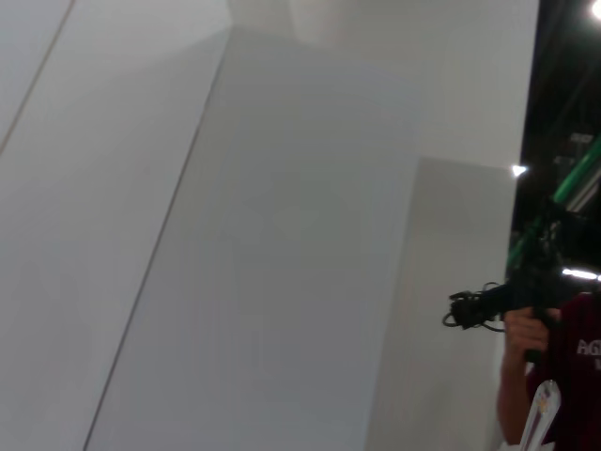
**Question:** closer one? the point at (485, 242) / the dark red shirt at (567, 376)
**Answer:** The dark red shirt at (567, 376).

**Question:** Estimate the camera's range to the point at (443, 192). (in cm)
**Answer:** 220.5 cm.

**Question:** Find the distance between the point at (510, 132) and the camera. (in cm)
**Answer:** 228.0 cm.

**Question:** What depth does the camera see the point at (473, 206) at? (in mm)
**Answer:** 2186 mm.

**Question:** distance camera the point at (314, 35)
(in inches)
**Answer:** 87.9 in.

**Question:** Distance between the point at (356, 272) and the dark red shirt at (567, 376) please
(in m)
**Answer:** 0.473 m.

